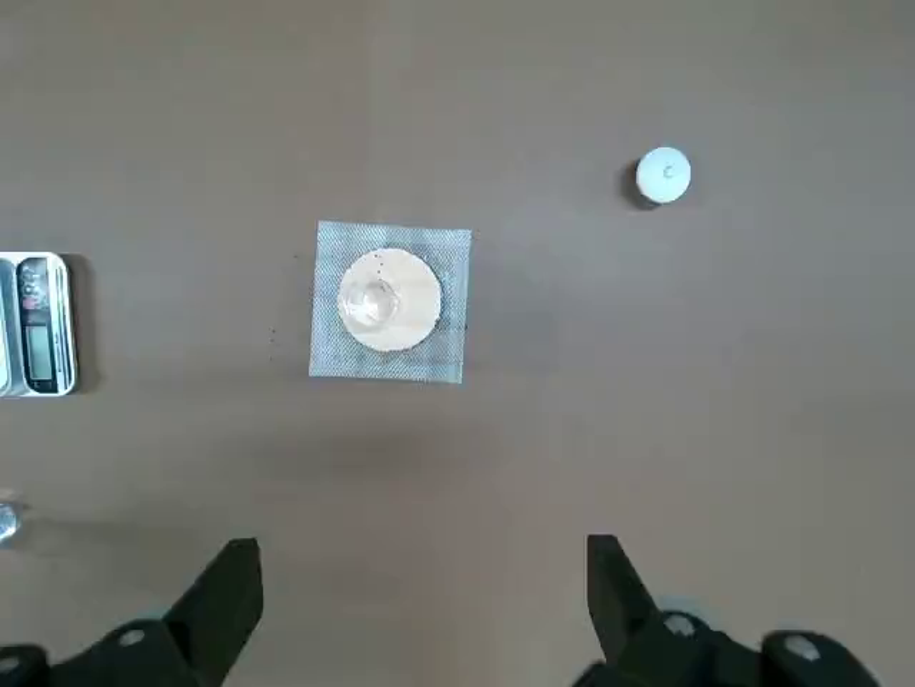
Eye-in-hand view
<question>Can you estimate how wide the round beige disc actually is, in inches? Reply in plain English.</question>
<answer>Maybe 3.2 inches.</answer>
<question>I'm about to grab the small white cap at <662, 172>. How wide is it, in inches? Reply in plain English.</question>
<answer>2.0 inches wide.</answer>
<question>What is the distance between the camera and the round beige disc, in inches? Reply in plain English.</question>
<answer>Estimated at 17.4 inches.</answer>
<question>What is the distance between the camera and the small white cap at <662, 172>, in inches? Reply in plain English.</question>
<answer>Roughly 20.9 inches.</answer>
